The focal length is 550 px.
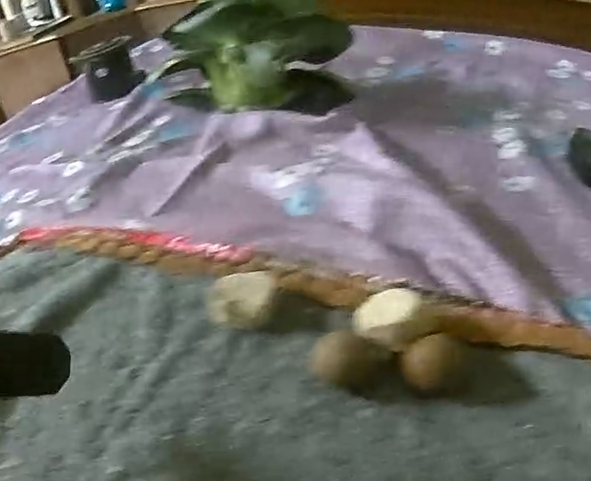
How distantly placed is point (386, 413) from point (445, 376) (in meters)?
0.026

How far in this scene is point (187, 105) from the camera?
1.648ft

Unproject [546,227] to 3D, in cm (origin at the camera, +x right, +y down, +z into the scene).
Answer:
(13.3, -1.3, 27.3)

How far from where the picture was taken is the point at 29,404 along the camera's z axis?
0.216 meters

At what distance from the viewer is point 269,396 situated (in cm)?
20.0

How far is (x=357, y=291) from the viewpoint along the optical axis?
0.235 metres

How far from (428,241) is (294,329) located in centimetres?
8.3

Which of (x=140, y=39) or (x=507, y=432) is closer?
(x=507, y=432)

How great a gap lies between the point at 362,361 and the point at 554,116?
31.0 centimetres

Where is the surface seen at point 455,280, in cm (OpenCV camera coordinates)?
(7.2, 1.6, 24.0)

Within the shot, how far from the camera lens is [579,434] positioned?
161 mm

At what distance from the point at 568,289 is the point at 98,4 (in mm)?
1694

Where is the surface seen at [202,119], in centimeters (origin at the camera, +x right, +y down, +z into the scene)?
(-7.9, -10.7, 46.4)

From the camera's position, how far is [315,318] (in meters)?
0.228

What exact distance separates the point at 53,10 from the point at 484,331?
1.911 m

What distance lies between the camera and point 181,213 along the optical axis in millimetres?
327

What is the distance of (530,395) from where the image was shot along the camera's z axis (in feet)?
0.587

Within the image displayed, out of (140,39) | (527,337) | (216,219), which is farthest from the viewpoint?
(140,39)

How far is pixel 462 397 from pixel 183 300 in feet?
0.442

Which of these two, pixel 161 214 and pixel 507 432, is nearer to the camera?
pixel 507 432

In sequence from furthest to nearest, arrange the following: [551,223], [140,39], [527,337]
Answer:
[140,39], [551,223], [527,337]

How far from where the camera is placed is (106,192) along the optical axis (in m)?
0.382

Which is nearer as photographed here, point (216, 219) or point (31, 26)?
point (216, 219)
